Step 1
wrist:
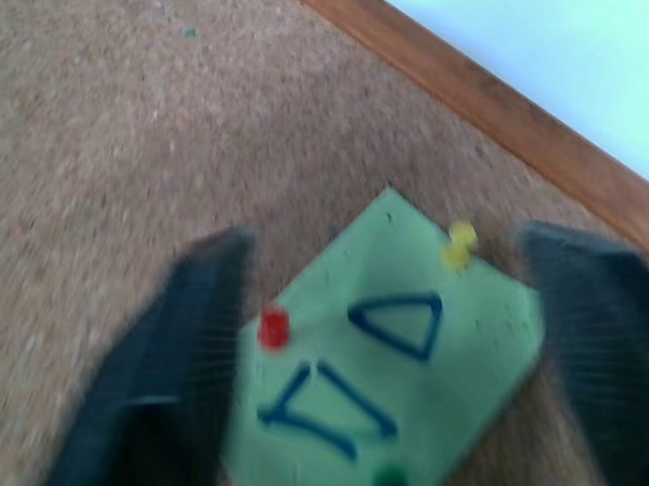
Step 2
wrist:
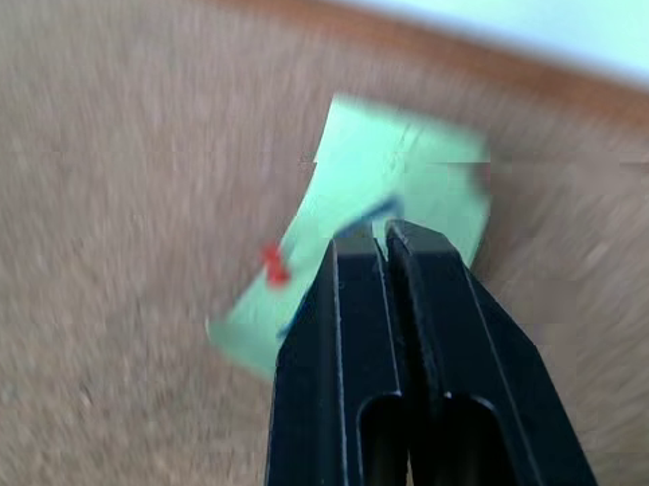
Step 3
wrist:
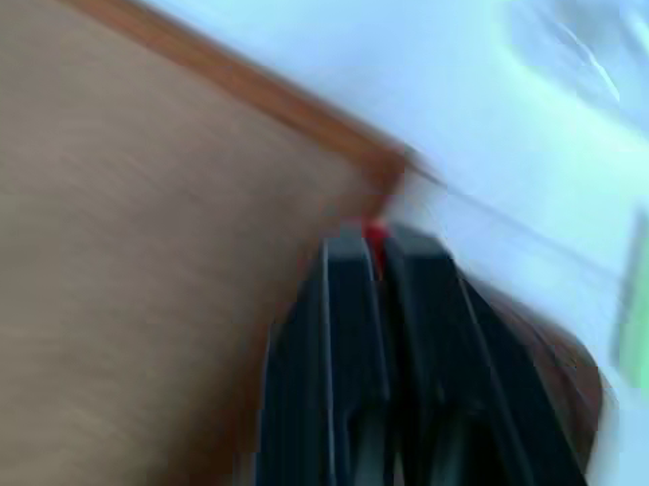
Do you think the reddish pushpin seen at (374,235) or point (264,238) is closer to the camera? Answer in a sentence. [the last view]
When the reddish pushpin seen at (374,235) and point (264,238) are compared by distance to the camera, the closer is the reddish pushpin seen at (374,235).

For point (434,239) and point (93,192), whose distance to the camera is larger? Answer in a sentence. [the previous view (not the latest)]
Between point (434,239) and point (93,192), the object deeper in the scene is point (93,192).

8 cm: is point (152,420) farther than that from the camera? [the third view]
Yep.

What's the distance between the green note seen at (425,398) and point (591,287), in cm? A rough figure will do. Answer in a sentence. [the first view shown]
The distance from the green note seen at (425,398) to point (591,287) is 5 cm.

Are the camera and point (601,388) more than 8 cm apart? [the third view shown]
Yep.

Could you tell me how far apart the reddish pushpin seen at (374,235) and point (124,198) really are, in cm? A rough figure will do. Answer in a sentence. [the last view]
Point (124,198) lies at a distance from the reddish pushpin seen at (374,235) of about 13 cm.

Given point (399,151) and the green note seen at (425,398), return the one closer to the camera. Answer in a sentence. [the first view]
Weighing point (399,151) against the green note seen at (425,398) for camera distance, the nearer is the green note seen at (425,398).

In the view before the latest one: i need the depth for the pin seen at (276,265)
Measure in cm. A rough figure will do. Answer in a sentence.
The estimated depth of the pin seen at (276,265) from the camera is 15 cm.

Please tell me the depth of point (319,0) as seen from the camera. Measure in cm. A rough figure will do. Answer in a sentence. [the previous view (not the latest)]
Measured from the camera, point (319,0) is 21 cm away.

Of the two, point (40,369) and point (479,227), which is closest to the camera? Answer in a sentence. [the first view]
Of point (40,369) and point (479,227), the lower depth value goes to point (40,369).

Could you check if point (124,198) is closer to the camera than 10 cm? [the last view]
Nope.

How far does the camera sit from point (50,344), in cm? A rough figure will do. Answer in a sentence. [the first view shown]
The z-distance from the camera to point (50,344) is 12 cm.

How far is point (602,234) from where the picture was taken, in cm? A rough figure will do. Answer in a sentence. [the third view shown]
The photo places point (602,234) at a depth of 23 cm.

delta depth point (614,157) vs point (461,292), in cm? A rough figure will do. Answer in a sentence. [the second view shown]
With point (461,292) set to zero depth, point (614,157) sits at 8 cm.

